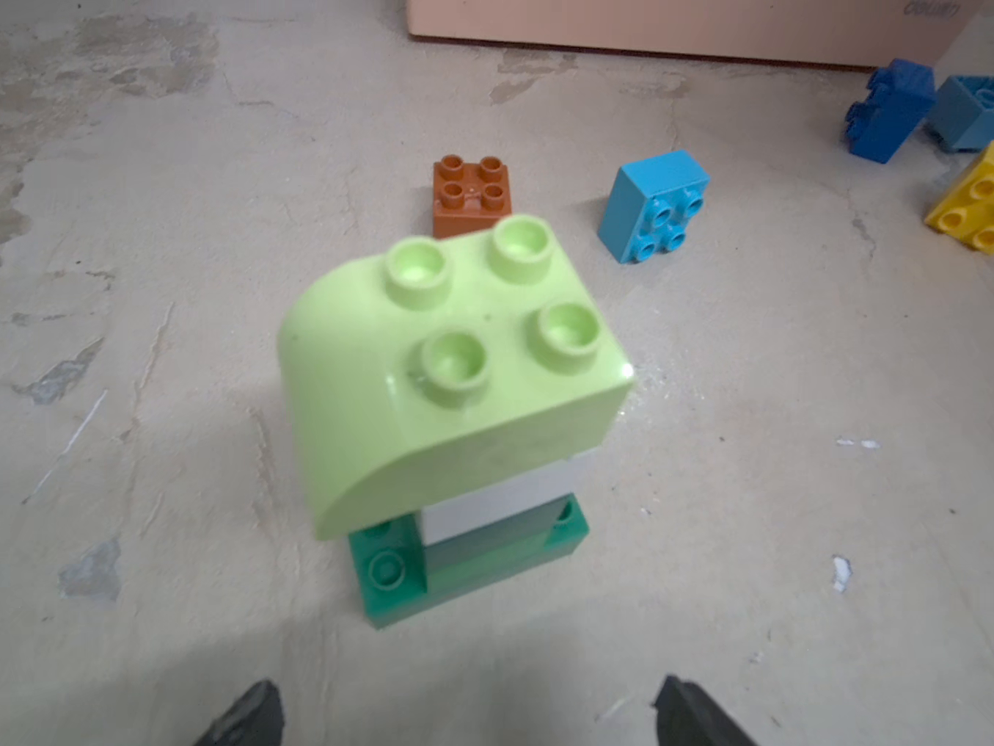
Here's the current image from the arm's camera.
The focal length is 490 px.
<question>If you average the pixel positions of the light blue brick near (657, 191) and the glossy lime brick near (456, 365), is the result to the left or right of the glossy lime brick near (456, 365)?</question>
<answer>right</answer>
<question>In a frame centered on the glossy lime brick near (456, 365) with image x pointing right, is the x coordinate of the light blue brick near (657, 191) negative or positive?</question>
<answer>positive</answer>
